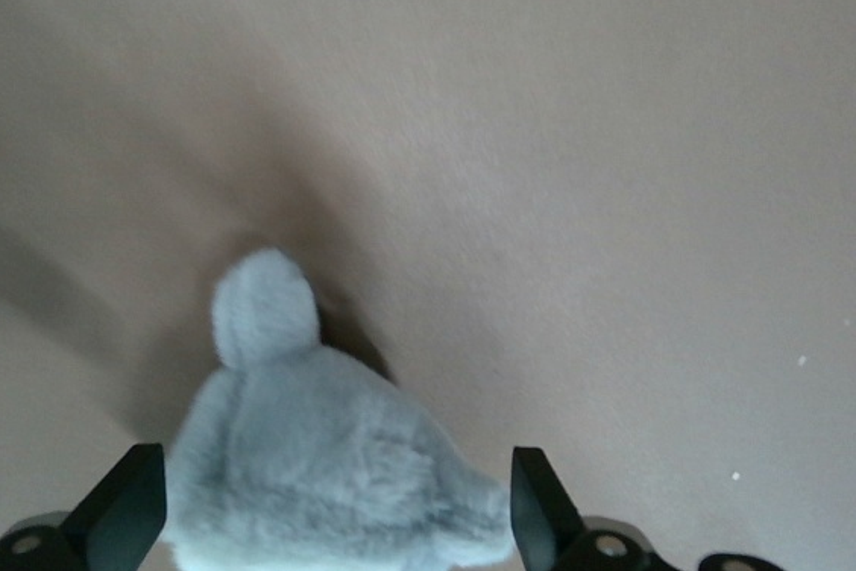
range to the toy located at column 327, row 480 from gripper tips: 1.7 cm
